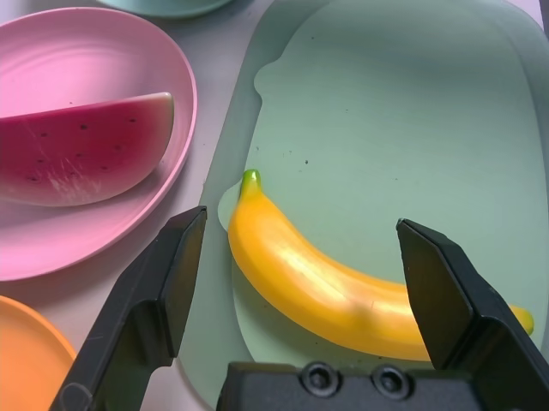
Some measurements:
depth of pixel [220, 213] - 21 centimeters.
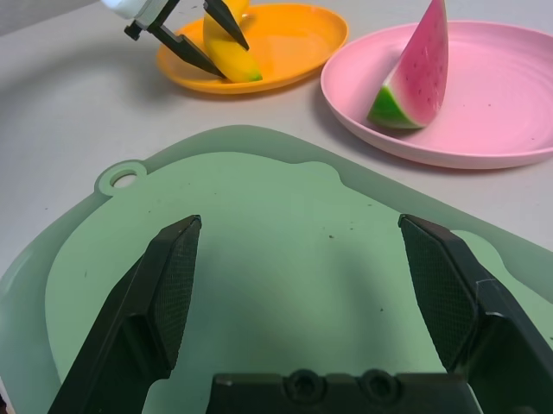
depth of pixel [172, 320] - 9 centimeters.
